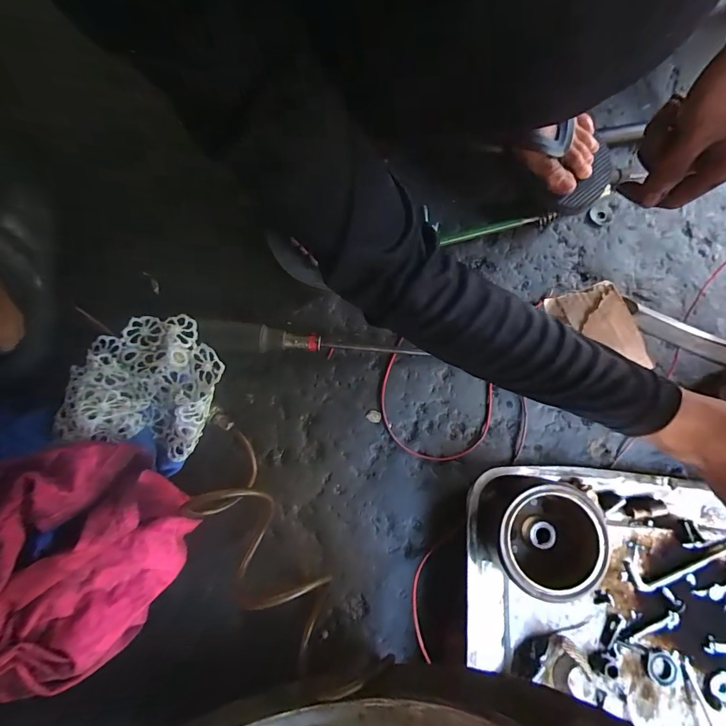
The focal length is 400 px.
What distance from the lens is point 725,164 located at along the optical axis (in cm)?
29.5

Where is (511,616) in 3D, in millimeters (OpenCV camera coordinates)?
(154, 264, 415)

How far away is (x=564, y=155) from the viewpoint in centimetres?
46.1

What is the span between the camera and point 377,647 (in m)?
0.41

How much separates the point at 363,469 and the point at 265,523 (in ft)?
0.39

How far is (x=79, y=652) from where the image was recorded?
1.135 feet

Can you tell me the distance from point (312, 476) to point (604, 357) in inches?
12.14

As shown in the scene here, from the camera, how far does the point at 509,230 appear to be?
50.4 cm

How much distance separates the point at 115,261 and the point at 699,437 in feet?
2.25

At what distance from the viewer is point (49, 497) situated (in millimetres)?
335

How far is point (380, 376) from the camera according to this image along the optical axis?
0.47 meters

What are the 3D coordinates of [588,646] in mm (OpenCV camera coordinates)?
(232, 292, 412)

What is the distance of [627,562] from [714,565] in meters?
0.09

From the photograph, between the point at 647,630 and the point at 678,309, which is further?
the point at 678,309

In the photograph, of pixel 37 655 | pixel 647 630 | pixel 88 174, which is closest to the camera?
pixel 37 655

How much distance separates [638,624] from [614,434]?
0.20 m

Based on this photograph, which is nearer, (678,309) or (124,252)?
(678,309)

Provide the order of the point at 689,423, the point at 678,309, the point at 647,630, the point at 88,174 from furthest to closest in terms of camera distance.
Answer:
the point at 88,174, the point at 678,309, the point at 647,630, the point at 689,423

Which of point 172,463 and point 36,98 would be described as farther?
point 36,98

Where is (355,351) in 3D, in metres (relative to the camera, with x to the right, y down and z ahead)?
(-0.009, -0.014, 0.472)

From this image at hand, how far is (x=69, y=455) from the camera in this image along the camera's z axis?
37.2 centimetres

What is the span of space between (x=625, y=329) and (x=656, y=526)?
0.22 m

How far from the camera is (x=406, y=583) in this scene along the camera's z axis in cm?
42.6
